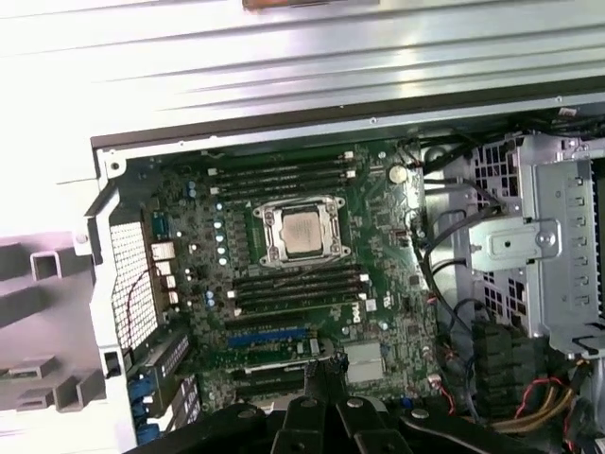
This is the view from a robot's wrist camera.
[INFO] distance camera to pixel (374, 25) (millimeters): 423
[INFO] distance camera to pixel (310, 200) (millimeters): 421
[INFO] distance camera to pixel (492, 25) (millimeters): 426
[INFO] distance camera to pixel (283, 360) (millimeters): 366
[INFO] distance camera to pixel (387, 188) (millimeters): 424
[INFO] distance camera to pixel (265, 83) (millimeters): 426
